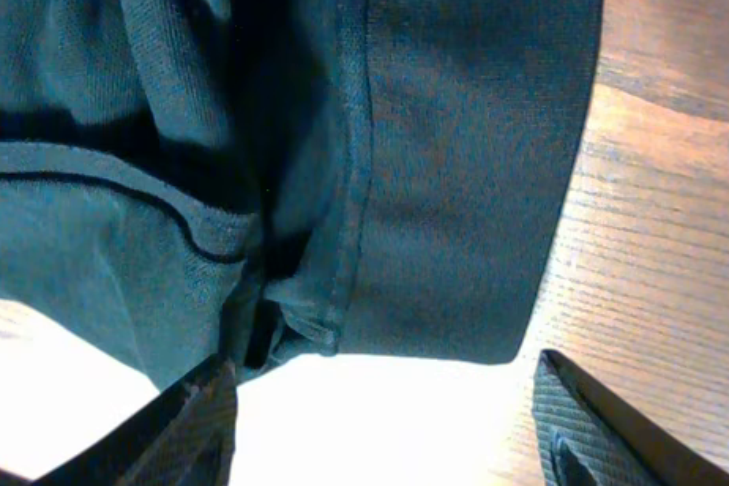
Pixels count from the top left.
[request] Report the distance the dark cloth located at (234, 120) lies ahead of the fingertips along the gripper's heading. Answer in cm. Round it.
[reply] roughly 7 centimetres
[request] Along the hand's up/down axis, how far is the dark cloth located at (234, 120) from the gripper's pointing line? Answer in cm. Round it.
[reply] 3 centimetres up
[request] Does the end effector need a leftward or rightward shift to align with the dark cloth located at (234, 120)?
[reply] left
